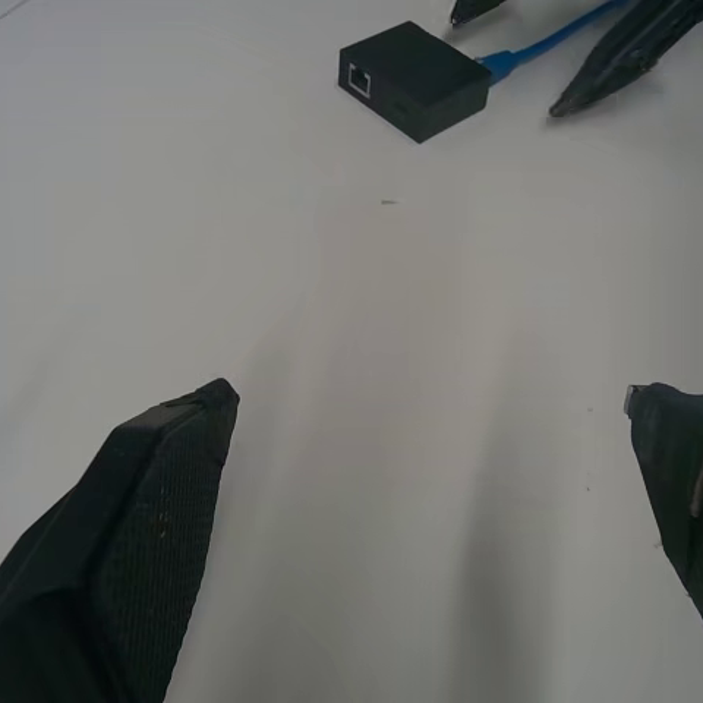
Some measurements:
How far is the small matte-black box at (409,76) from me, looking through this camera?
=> In this image, the depth of the small matte-black box at (409,76) is roughly 0.246m.
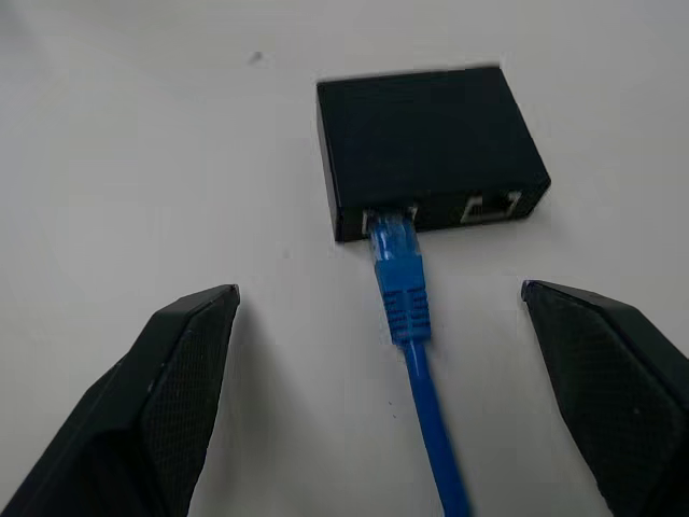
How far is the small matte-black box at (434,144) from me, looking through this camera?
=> In this image, the depth of the small matte-black box at (434,144) is roughly 0.112m.
